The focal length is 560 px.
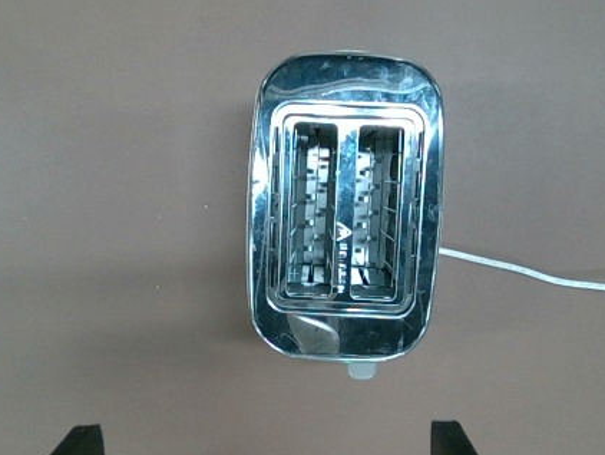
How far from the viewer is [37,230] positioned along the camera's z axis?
0.634 m

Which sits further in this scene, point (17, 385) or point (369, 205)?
point (17, 385)

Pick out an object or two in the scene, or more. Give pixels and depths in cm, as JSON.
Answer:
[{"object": "toaster", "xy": [343, 230], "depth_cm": 44.3}]

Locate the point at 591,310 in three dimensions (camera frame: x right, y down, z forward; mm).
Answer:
(326, 94, 621)

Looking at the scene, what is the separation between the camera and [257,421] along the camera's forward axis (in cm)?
64.7

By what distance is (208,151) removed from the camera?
62.0 centimetres

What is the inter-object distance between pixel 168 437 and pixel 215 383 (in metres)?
0.087

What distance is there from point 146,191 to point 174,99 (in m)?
0.107

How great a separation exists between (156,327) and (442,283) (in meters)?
0.330

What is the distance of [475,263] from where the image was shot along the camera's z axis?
0.620 meters

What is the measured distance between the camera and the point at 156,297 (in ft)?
2.090

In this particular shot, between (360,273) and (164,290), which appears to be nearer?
(360,273)

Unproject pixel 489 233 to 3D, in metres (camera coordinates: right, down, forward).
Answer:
(0.208, 0.006, 0.617)

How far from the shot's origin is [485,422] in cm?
63.8

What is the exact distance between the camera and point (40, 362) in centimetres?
64.8

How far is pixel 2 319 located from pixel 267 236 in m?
0.393

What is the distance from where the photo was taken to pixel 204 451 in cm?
65.3

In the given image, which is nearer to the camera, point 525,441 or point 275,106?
point 275,106
